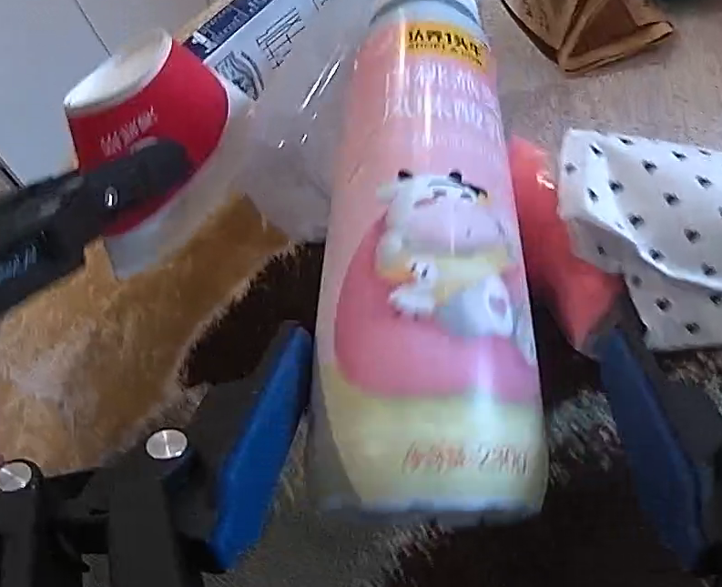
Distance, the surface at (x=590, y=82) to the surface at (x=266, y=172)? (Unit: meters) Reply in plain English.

The estimated distance from the surface at (x=266, y=172) to the surface at (x=590, y=82) is 0.133 m.

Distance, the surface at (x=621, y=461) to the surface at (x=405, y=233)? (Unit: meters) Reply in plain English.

The estimated distance from the surface at (x=405, y=233) to the surface at (x=621, y=461) is 0.082 m.

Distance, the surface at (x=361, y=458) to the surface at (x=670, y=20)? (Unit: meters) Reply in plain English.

The estimated distance from the surface at (x=670, y=20) to the surface at (x=361, y=458) is 0.224 m.

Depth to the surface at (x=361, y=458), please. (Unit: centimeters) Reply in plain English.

The surface at (x=361, y=458) has a depth from the camera of 9.7 cm.

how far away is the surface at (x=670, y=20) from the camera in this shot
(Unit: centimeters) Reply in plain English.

The camera sees the surface at (x=670, y=20) at a depth of 19.8 cm.

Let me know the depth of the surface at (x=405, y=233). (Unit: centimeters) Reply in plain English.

Looking through the camera, the surface at (x=405, y=233) is about 11.3 cm away.

